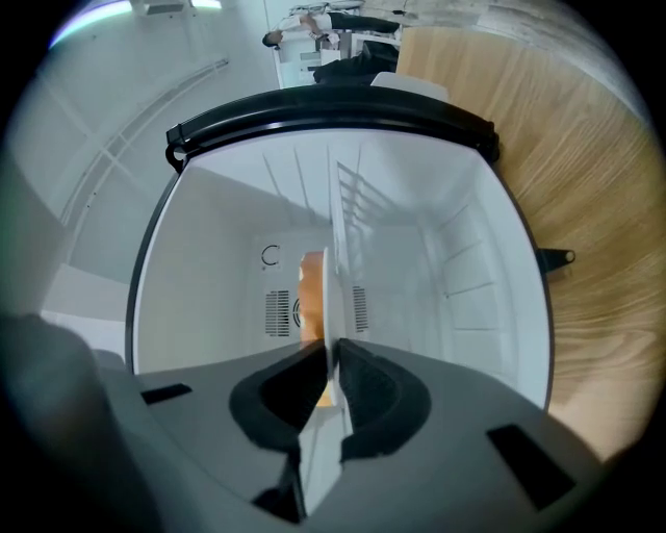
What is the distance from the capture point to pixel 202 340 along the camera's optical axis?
0.16 meters

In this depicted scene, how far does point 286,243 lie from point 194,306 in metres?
0.20

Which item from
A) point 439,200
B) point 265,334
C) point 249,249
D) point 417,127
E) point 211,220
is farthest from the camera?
point 249,249

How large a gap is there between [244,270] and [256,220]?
99 mm

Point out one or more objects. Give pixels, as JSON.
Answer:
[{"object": "white plate", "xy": [329, 280]}]

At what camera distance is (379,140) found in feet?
0.49

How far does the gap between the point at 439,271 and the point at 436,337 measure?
126 mm

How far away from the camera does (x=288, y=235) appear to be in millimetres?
321

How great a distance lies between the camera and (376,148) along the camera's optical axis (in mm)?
159

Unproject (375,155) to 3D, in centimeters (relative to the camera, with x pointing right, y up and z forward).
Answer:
(5.2, 13.5, 16.8)

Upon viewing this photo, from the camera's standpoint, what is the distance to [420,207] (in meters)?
0.26

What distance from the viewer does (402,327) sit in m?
0.26

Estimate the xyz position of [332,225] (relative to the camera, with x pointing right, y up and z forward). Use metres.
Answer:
(-0.001, 0.079, 0.310)

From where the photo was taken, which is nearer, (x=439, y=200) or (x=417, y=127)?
(x=417, y=127)

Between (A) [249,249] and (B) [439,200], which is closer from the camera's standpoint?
(B) [439,200]

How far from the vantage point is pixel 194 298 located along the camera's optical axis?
155 millimetres

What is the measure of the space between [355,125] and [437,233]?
0.24 m

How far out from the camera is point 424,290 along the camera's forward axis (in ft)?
0.89
